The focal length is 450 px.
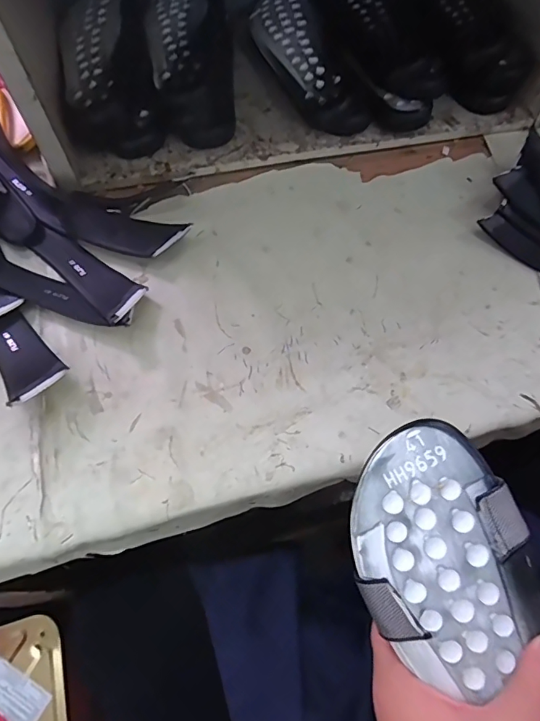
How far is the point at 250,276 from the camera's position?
1.497 ft

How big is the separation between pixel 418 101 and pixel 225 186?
243 mm

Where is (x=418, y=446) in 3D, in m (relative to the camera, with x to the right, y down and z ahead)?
(0.089, 0.051, 0.262)

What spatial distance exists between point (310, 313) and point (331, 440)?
129 mm

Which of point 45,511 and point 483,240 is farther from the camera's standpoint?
point 483,240

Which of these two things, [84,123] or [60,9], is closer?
[84,123]

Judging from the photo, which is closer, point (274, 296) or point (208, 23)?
point (274, 296)

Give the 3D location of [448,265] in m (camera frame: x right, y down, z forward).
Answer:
(0.188, -0.099, 0.463)

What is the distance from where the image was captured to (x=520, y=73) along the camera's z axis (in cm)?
51.7

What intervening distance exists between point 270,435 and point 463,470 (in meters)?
0.171

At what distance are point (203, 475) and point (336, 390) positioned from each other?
0.136 metres

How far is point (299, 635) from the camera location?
420 millimetres

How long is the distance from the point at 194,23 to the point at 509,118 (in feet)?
1.287

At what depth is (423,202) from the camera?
0.503m

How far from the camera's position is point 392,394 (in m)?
0.399

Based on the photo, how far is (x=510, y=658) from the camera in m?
0.234

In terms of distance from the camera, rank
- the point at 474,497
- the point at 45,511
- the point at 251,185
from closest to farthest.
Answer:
the point at 474,497, the point at 45,511, the point at 251,185

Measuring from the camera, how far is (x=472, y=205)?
505 mm

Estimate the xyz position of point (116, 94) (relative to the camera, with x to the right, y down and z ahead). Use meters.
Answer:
(-0.155, -0.269, 0.461)

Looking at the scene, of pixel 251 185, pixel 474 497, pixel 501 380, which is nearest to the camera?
pixel 474 497

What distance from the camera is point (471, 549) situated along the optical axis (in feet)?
0.799

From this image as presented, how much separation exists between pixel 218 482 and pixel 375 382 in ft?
0.535

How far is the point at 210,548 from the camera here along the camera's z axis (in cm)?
49.6
